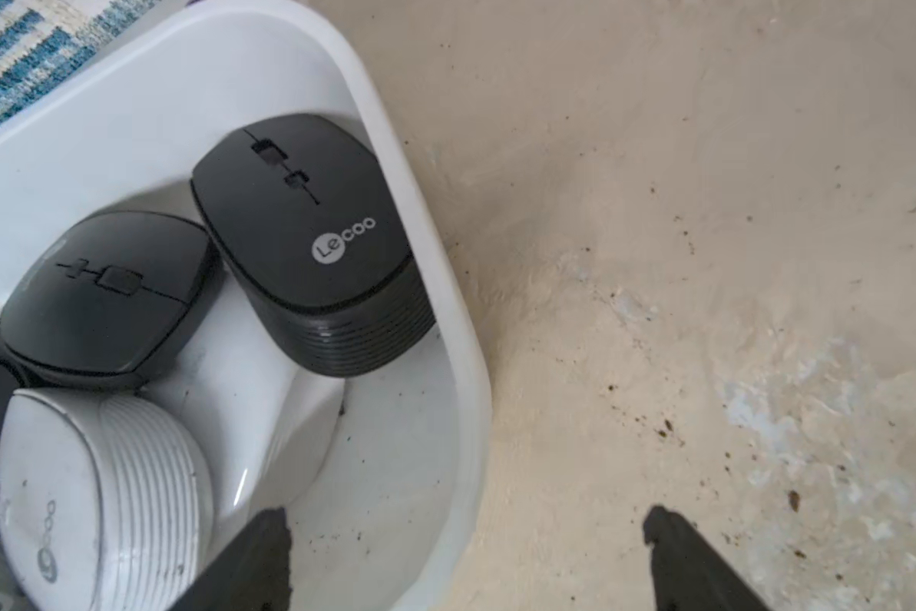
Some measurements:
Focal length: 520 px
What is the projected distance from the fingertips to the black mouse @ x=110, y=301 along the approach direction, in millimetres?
74 millimetres
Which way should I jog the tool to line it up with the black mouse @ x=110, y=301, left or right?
Left
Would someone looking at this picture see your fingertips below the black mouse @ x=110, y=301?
Yes
